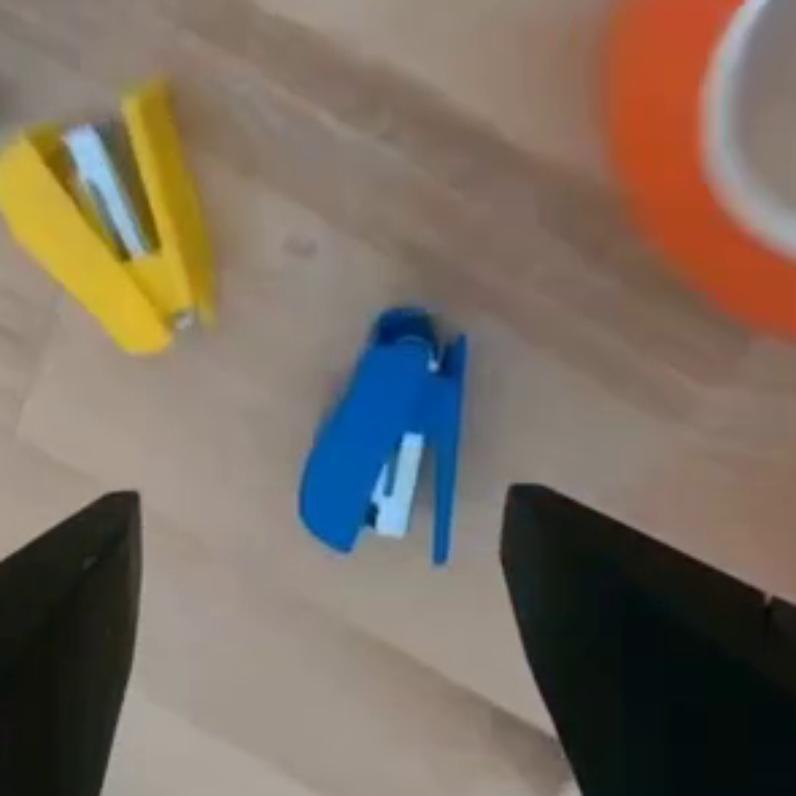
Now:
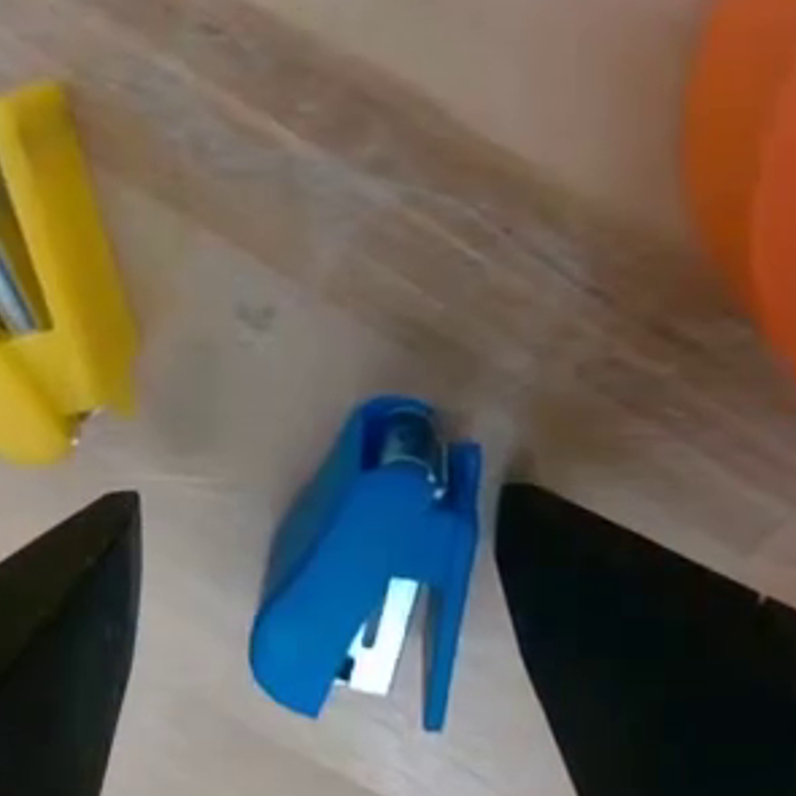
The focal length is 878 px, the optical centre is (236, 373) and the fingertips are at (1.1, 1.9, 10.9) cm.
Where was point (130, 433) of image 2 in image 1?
[213, 339]
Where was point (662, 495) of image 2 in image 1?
[609, 380]
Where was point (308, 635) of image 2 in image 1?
[341, 486]
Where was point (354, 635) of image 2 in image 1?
[377, 484]
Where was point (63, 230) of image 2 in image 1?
[169, 180]
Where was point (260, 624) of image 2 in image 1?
[306, 480]
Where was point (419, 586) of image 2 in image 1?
[425, 441]
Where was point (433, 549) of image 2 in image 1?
[433, 407]
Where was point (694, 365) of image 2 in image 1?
[624, 276]
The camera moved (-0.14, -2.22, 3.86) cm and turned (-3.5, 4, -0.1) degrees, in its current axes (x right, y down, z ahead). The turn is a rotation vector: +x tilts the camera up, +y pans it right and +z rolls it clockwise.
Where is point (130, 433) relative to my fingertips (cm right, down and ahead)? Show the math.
In image 1: (213, 339)
Lens distortion: small
With the camera's turn undone = (213, 339) rotated by (3.5, -4, 0.1) degrees = (151, 285)
Disparity in y = 285 - 433 = -148 px
Pixels from centre = 285 - 373 = -88 px
Depth = (focal length * move down - pixels from centre * move ahead) / disparity = (878 * (-2.22) - (-88) * 3.86) / (-148) = (-1949.16 - (-339.68)) / (-148) = -1609.48 / (-148) = 10.9 cm
Right of the camera = (x - centre x) * depth / focal length = (130 - 236) * 10.9 / 878 = -1.3 cm
Down from the camera = (y - centre y) * depth / focal length = (433 - 373) * 10.9 / 878 = 0.7 cm
From the fingertips = (right, down, depth) - fingertips = (-1.3, 0.7, 10.9) - (1.1, 1.9, 10.9) = (-2.4, -1.2, 0.0) cm
If I closed now, would that point be between the fingertips? maybe
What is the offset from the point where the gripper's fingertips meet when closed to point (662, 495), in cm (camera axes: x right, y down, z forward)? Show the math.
In image 1: (609, 380)
Lens distortion: small
With the camera's turn undone = (609, 380) rotated by (3.5, -4, 0.1) degrees = (539, 327)
Disparity in y = 327 - 495 = -168 px
Pixels from centre = 327 - 373 = -46 px
Depth = (focal length * move down - pixels from centre * move ahead) / disparity = (878 * (-2.22) - (-46) * 3.86) / (-168) = (-1949.16 - (-177.56)) / (-168) = -1771.6 / (-168) = 10.5 cm
Right of the camera = (x - centre x) * depth / focal length = (662 - 236) * 10.5 / 878 = 5.1 cm
Down from the camera = (y - centre y) * depth / focal length = (495 - 373) * 10.5 / 878 = 1.5 cm
From the fingertips = (right, down, depth) - fingertips = (5.1, 1.5, 10.5) - (1.1, 1.9, 10.9) = (4.0, -0.4, -0.4) cm
If I closed now, would that point be between the fingertips? maybe
